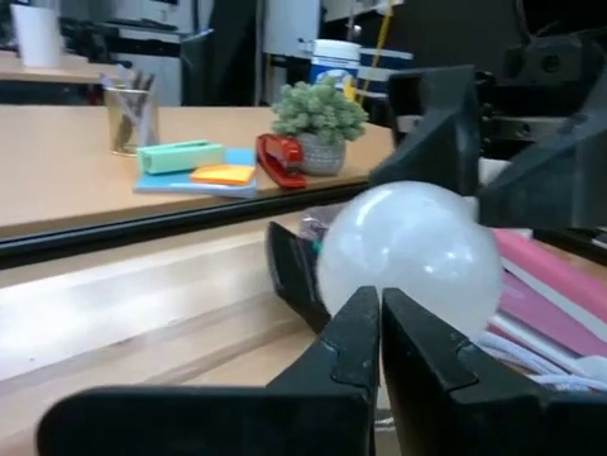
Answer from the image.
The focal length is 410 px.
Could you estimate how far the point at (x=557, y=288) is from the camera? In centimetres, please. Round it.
around 27 centimetres
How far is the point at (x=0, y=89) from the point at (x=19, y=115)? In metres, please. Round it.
around 1.68 metres
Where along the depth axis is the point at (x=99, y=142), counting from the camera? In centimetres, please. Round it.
around 73 centimetres
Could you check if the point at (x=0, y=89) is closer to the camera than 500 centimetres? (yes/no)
yes
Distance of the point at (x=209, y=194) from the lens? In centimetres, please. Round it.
around 53 centimetres
